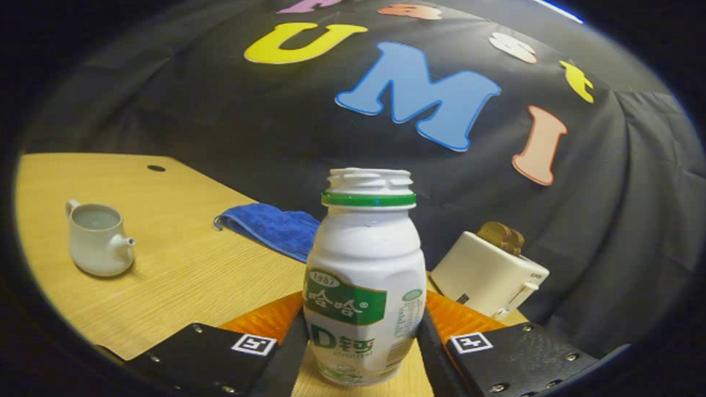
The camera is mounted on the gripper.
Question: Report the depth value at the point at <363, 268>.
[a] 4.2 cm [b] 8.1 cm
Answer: [b]

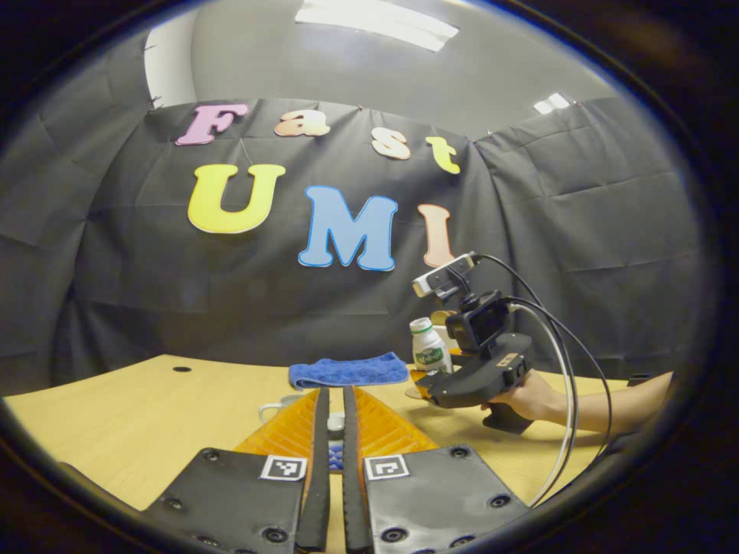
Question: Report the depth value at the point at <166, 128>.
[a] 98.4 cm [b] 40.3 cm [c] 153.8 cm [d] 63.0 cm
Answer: [d]

